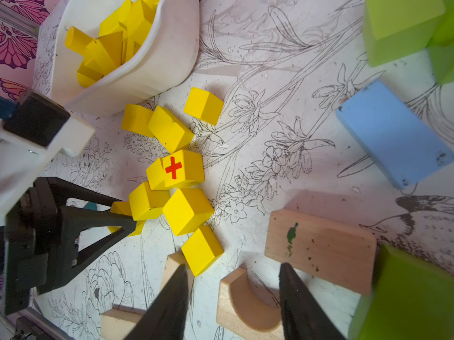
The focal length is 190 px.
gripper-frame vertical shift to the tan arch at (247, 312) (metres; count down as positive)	+0.066
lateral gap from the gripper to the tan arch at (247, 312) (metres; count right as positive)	+0.011
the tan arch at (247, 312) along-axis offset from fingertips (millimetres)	19
